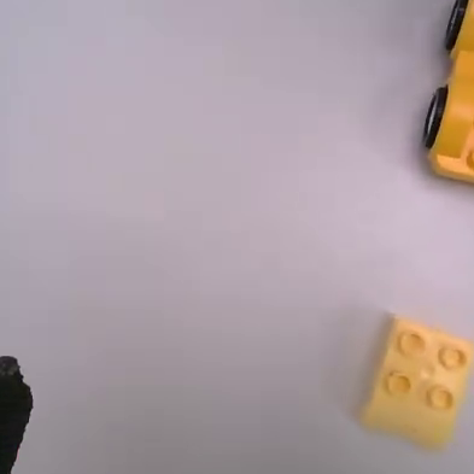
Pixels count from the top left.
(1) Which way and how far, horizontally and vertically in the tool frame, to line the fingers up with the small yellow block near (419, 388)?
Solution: The sideways and vertical offset from the gripper's axis to the small yellow block near (419, 388) is 6.4 cm to the right and 6.7 cm down.
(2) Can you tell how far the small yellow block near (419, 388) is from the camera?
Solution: The camera is 18.1 cm from the small yellow block near (419, 388).
